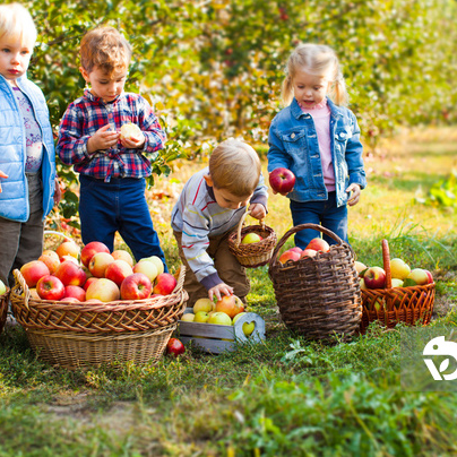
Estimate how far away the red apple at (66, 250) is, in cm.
364.6
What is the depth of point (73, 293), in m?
3.016
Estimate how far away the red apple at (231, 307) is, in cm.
328.6
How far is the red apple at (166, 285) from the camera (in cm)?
312.1
